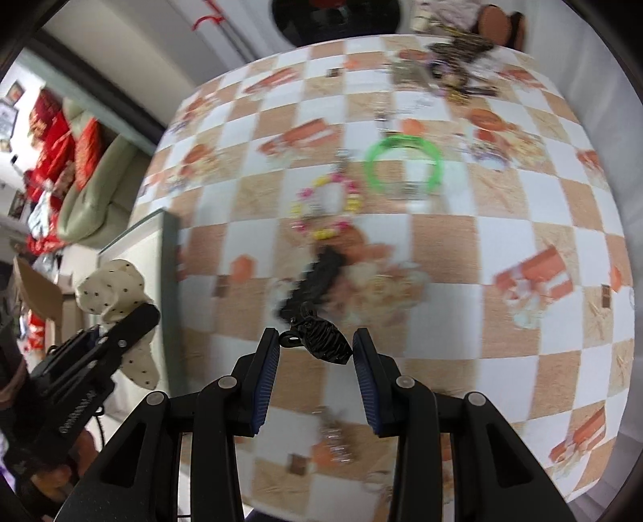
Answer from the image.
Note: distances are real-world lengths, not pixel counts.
From the point at (363, 464) to the point at (335, 197) it is 25.7 cm.
The point at (335, 197) appears at a camera distance of 23.7 cm.
The point at (195, 153) is at a depth of 33.7 cm.
Judging by eye, the point at (177, 120) is 39.7 cm from the camera.
Of the point at (203, 254) and the point at (164, 97), the camera is farther from the point at (164, 97).
The camera sees the point at (363, 464) at a depth of 17.0 cm.
Straight-line distance, the point at (177, 120) to the point at (195, 153): 17.9 cm.
The camera depth at the point at (320, 459) is 18.3 cm.
